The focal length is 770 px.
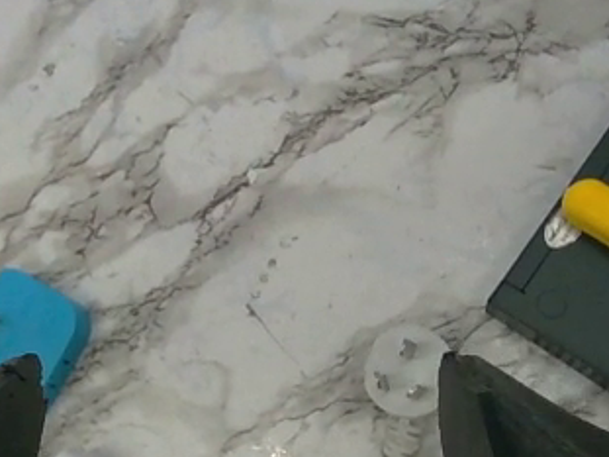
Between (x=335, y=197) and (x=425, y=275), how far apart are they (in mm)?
56

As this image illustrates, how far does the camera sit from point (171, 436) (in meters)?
0.339

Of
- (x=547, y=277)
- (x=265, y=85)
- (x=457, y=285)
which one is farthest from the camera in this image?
(x=265, y=85)

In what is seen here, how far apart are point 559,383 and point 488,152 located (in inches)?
4.16

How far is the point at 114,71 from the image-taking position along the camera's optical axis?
1.320 ft

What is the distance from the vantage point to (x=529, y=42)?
360 mm

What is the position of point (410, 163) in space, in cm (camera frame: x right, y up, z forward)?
(4.8, 2.9, 35.4)

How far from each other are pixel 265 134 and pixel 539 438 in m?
0.282

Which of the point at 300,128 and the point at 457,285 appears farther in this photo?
the point at 300,128

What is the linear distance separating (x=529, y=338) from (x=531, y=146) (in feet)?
0.284

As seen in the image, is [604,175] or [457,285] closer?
[604,175]

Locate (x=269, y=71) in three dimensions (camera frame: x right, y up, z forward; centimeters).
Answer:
(-1.8, 7.7, 38.4)

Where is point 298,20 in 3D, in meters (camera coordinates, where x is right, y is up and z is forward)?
(-0.003, 0.103, 0.389)

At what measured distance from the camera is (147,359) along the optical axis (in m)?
0.352

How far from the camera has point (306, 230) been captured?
13.98 inches

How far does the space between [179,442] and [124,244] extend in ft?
0.327

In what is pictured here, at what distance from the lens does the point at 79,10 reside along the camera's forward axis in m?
0.419

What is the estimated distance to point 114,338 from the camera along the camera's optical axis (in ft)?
1.176

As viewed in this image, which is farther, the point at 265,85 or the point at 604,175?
the point at 265,85

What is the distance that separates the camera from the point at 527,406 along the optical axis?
0.119 metres

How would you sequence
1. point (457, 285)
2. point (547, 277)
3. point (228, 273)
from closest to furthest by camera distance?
point (547, 277) → point (457, 285) → point (228, 273)

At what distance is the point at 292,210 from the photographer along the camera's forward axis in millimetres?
359

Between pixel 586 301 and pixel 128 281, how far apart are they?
0.672 feet
